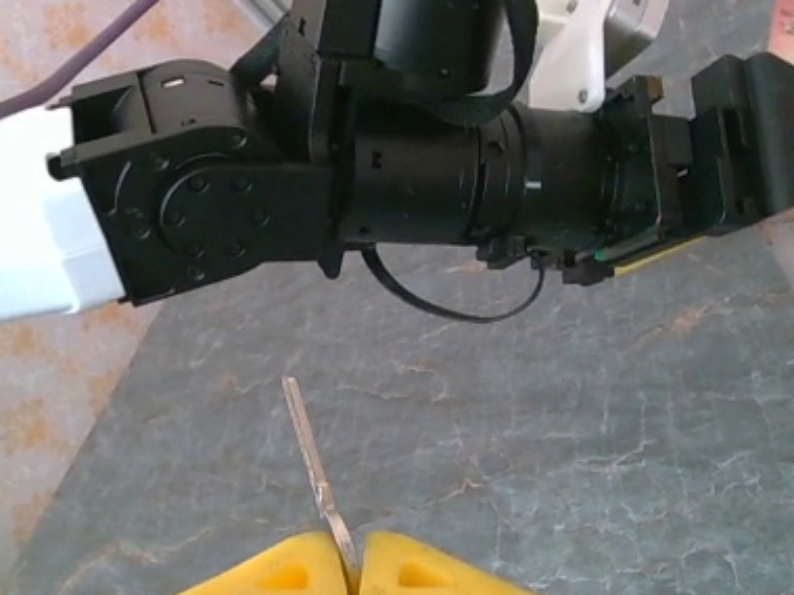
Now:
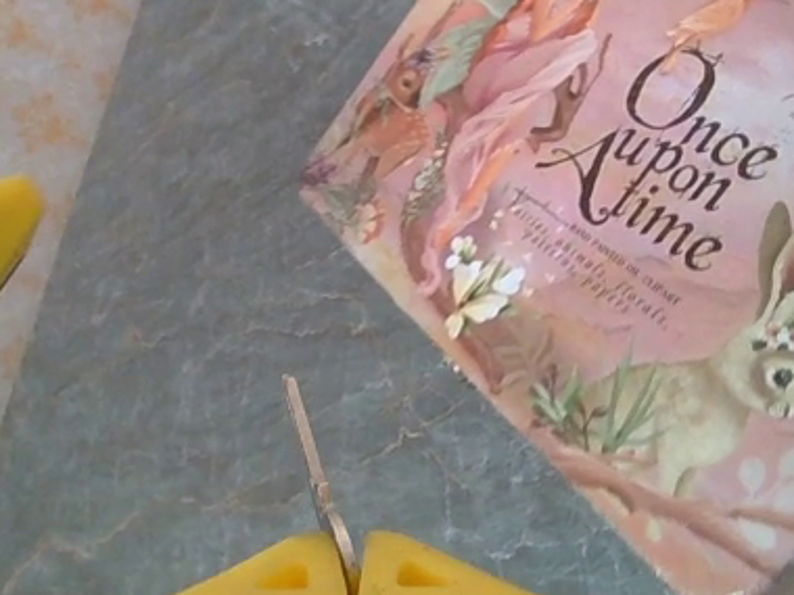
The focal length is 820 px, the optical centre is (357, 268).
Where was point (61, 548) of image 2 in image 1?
[130, 552]
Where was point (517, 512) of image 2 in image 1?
[555, 552]
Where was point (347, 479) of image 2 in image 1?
[412, 515]
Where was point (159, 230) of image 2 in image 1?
[266, 297]
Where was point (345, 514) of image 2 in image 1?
hidden
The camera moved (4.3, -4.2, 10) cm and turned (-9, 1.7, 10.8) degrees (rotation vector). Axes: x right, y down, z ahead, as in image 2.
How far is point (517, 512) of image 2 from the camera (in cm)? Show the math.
Same point in image 1: (555, 552)
Lens distortion: small
Without the rotation = (555, 552) rotated by (9, -1.7, -10.8) degrees = (558, 376)
Disparity in y = 376 − 512 = -136 px
Pixels from centre = 376 − 268 = 108 px
Depth = (focal length × move down − pixels from centre × move ahead) ÷ disparity = (820 × (-4.2) − 108 × 10) ÷ (-136) = (-3444 − 1080) ÷ (-136) = -4524 ÷ (-136) = 33.3 cm
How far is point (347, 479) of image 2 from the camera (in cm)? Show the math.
Same point in image 1: (412, 515)
Lens distortion: small
Without the rotation = (412, 515) rotated by (9, -1.7, -10.8) degrees = (418, 368)
Disparity in y = 368 − 479 = -111 px
Pixels from centre = 368 − 268 = 100 px
Depth = (focal length × move down − pixels from centre × move ahead) ÷ disparity = (820 × (-4.2) − 100 × 10) ÷ (-111) = (-3444 − 1000) ÷ (-111) = -4444 ÷ (-111) = 40.0 cm
